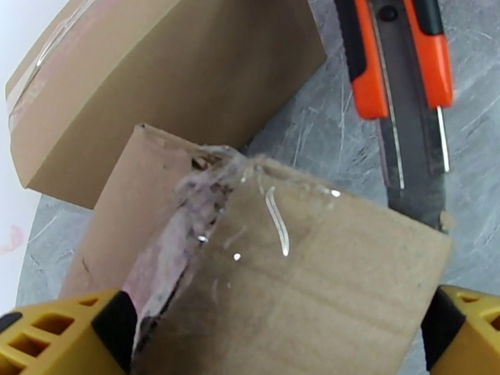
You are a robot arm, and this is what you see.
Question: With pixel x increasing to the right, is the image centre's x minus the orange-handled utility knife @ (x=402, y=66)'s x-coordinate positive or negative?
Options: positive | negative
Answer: negative

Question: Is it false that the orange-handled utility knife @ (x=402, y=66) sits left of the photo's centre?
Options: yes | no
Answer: yes

